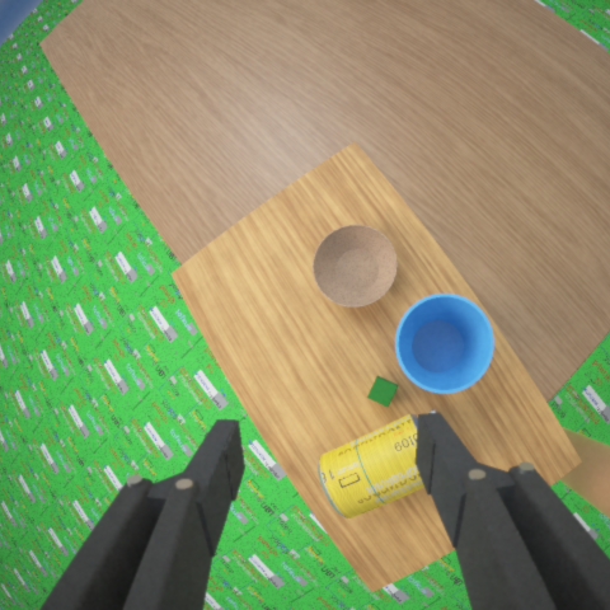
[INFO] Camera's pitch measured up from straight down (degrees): 16
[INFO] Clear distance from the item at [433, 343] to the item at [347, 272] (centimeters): 4
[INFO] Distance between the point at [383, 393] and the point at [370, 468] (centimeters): 8
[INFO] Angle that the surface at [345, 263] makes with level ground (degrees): 1
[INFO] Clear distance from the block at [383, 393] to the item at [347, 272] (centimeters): 7
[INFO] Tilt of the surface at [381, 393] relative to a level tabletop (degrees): 0
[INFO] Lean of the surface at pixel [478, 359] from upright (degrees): 10
